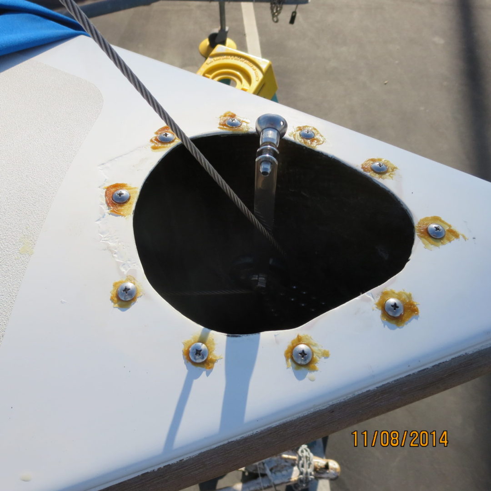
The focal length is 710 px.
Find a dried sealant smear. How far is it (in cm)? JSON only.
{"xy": [433, 240], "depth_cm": 34.9}
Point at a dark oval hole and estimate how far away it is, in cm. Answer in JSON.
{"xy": [306, 226], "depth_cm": 42.3}
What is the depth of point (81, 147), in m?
0.380
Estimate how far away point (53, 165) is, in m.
0.372
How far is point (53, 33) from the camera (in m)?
0.439
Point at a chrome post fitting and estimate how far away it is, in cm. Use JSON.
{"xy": [265, 186], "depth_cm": 35.9}
